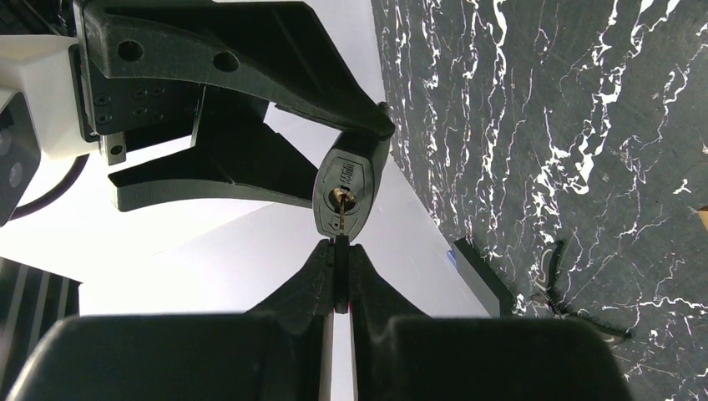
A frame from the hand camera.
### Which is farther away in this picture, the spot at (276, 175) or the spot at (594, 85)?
The spot at (594, 85)

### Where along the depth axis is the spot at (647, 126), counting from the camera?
~0.252 meters

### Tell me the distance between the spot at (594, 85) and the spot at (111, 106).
~0.324 meters

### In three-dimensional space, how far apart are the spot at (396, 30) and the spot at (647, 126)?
~0.463 meters

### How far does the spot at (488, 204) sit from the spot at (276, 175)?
~0.438 meters

